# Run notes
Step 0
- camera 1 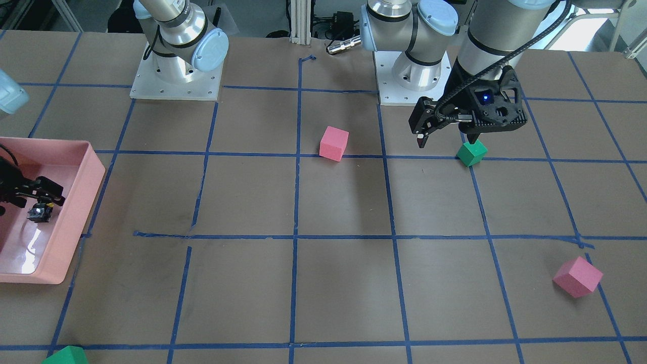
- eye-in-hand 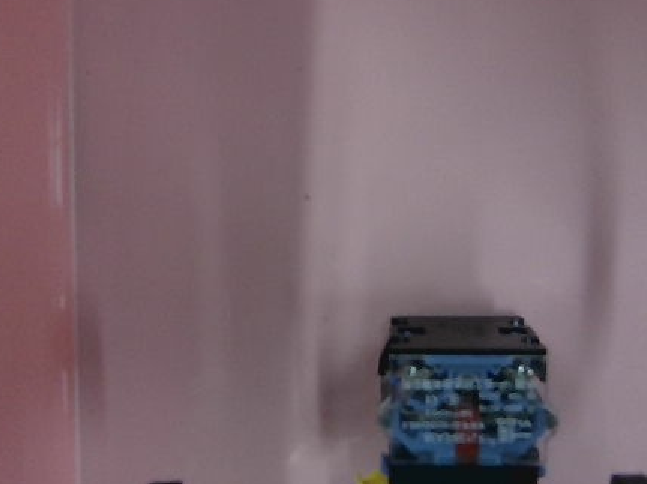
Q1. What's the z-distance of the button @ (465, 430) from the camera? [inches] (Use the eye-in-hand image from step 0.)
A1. The depth is 5.5 inches.

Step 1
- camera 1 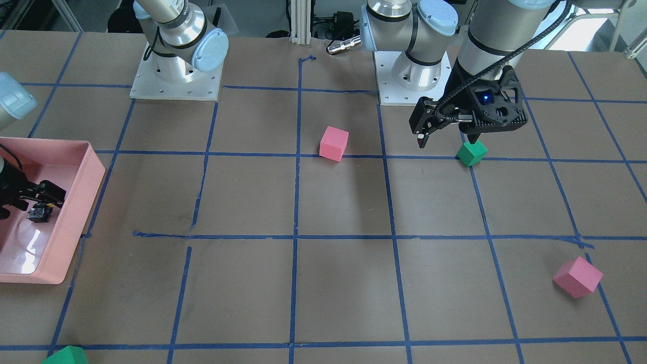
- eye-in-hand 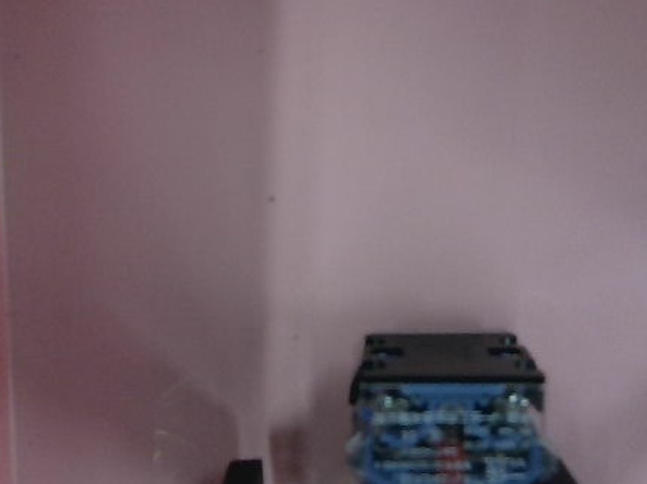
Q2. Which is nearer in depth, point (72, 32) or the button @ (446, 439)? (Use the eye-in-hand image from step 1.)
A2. The button @ (446, 439) is in front.

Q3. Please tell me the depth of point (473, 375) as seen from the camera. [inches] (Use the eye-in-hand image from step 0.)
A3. Its depth is about 5.5 inches.

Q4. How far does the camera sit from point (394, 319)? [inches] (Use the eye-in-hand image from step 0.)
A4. 6.5 inches, roughly.

